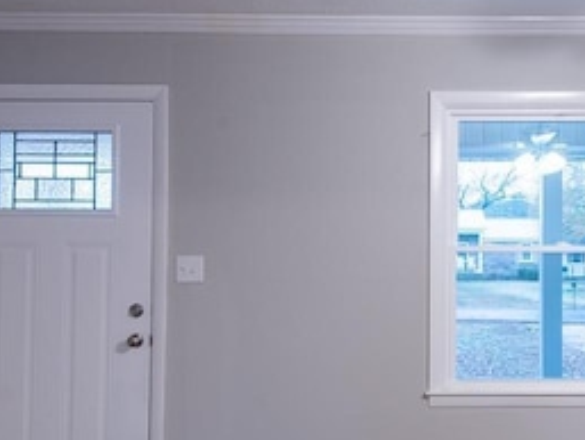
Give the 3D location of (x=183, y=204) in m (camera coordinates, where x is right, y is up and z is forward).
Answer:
(-0.49, 0.06, 3.40)

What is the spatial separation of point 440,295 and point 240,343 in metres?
0.97

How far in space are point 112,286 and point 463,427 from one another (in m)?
1.78

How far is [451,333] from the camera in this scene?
10.3 ft

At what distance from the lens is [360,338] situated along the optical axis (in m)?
3.18

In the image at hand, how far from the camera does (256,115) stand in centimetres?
341

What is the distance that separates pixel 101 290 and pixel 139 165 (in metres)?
0.61

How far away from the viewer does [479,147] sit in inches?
128

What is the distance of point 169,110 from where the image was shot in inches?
137

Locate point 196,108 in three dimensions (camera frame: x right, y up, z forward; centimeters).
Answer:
(-42, 51, 346)

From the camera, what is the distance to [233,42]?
3.47 meters

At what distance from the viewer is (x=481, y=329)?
316cm

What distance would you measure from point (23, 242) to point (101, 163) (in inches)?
20.3

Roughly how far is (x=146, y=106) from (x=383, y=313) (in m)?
1.48

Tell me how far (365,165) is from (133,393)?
1530 millimetres

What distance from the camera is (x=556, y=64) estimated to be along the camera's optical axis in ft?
10.5

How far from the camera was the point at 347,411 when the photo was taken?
3.14m

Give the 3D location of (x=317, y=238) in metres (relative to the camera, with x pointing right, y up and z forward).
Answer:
(0.13, -0.09, 3.27)
